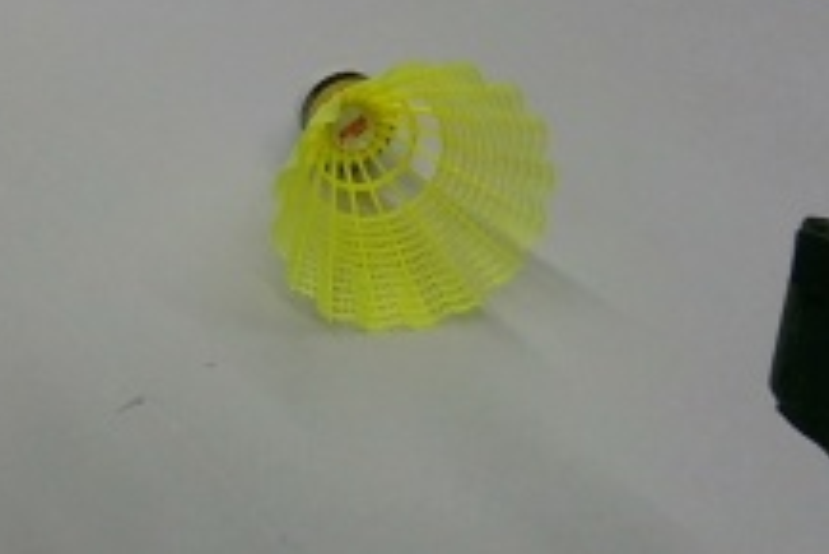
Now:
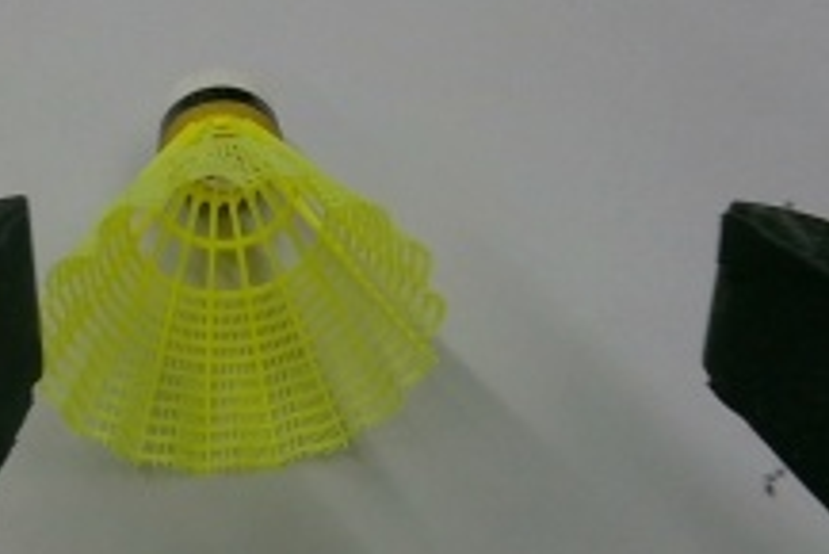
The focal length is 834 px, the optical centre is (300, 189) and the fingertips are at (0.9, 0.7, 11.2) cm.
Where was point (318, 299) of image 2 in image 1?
[443, 211]
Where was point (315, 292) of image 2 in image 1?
[439, 206]
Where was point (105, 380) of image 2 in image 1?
[303, 258]
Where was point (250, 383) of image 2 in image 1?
[398, 274]
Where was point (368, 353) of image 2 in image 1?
[494, 239]
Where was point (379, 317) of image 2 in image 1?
[496, 216]
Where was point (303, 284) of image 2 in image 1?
[428, 203]
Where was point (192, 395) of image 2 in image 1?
[358, 282]
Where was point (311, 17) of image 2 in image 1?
[396, 37]
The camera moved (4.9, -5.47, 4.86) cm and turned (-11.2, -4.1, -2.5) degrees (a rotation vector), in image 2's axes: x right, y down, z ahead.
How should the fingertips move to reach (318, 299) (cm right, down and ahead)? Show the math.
In image 1: (443, 211)
Lens distortion: small
Without the rotation = (443, 211) rotated by (11.2, 4.1, 2.5) degrees = (510, 53)
Disparity in y = 53 - 299 = -246 px
Pixels from centre = 53 - 189 = -136 px
Depth = (focal length * move down - pixels from centre * move ahead) / disparity = (834 * (-5.47) - (-136) * 4.86) / (-246) = (-4561.98 - (-660.96)) / (-246) = -3901.02 / (-246) = 15.9 cm
Right of the camera = (x - centre x) * depth / focal length = (318 - 300) * 15.9 / 834 = 0.3 cm
Down from the camera = (y - centre y) * depth / focal length = (299 - 189) * 15.9 / 834 = 2.1 cm
Offset = (right, down, depth) - fingertips = (0.3, 2.1, 15.9) - (0.9, 0.7, 11.2) = (-0.6, 1.4, 4.7) cm
Between the fingers? no
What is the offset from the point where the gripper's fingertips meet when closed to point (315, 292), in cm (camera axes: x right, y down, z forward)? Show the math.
In image 1: (439, 206)
Lens distortion: small
Without the rotation = (439, 206) rotated by (11.2, 4.1, 2.5) degrees = (507, 48)
Disparity in y = 48 - 292 = -244 px
Pixels from centre = 48 - 189 = -141 px
Depth = (focal length * move down - pixels from centre * move ahead) / disparity = (834 * (-5.47) - (-141) * 4.86) / (-244) = (-4561.98 - (-685.26)) / (-244) = -3876.72 / (-244) = 15.9 cm
Right of the camera = (x - centre x) * depth / focal length = (315 - 300) * 15.9 / 834 = 0.3 cm
Down from the camera = (y - centre y) * depth / focal length = (292 - 189) * 15.9 / 834 = 2.0 cm
Offset = (right, down, depth) - fingertips = (0.3, 2.0, 15.9) - (0.9, 0.7, 11.2) = (-0.6, 1.3, 4.7) cm
Between the fingers? no
